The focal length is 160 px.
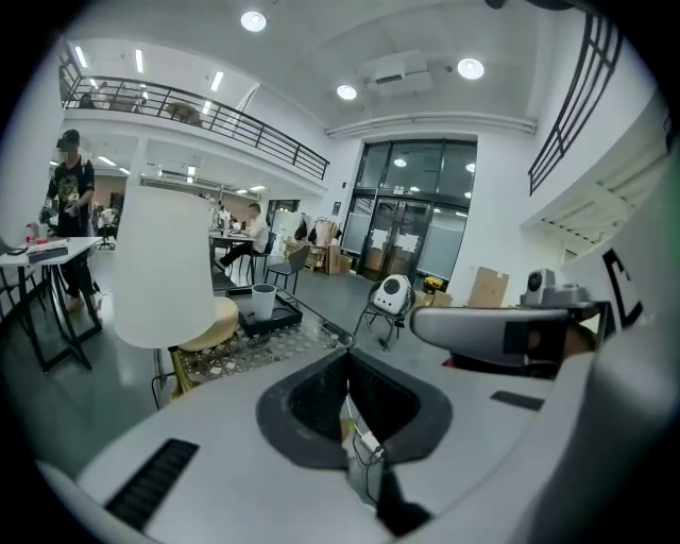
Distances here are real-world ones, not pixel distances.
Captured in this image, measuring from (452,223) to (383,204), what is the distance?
204.6 centimetres

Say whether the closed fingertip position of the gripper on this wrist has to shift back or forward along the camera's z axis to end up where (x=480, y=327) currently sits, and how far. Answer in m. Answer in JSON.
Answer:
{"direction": "back", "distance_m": 0.033}

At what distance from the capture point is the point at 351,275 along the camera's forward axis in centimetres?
467.9

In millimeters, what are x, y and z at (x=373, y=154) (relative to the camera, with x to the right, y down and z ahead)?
(1083, -4039, 4761)

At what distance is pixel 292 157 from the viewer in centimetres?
432.8

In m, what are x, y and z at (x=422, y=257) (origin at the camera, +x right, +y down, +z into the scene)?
(2.130, -0.381, 3.999)

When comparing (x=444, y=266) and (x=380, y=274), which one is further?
(x=380, y=274)

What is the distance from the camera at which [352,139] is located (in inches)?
188.07

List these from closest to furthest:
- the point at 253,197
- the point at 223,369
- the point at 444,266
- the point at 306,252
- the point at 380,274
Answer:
the point at 223,369, the point at 306,252, the point at 444,266, the point at 380,274, the point at 253,197

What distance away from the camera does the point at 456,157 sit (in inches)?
127.02

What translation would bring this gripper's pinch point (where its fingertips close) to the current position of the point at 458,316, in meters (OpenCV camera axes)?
(0.066, -0.025, -0.022)

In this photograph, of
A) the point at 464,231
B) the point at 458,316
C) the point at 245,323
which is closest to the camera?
the point at 458,316

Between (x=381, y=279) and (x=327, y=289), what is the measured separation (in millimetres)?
2107

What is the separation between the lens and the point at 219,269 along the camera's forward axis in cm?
257.6

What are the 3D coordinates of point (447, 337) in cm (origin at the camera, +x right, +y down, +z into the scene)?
(6.9, 4.3, 9.0)

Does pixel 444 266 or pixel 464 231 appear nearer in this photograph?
pixel 464 231

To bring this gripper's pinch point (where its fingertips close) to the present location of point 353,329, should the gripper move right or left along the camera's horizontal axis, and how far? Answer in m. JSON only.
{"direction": "right", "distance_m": 0.132}

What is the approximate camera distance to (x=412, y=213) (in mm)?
4077

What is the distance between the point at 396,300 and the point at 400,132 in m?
5.07

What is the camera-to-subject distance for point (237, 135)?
2.95 meters

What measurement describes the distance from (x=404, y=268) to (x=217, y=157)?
5664 mm

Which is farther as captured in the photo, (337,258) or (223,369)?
(337,258)

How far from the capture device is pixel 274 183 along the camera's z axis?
4.87m

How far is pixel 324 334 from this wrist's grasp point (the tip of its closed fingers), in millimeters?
537

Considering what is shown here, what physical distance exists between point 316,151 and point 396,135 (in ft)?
9.02

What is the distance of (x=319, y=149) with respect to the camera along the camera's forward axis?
16.111ft

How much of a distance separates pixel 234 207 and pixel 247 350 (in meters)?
8.19
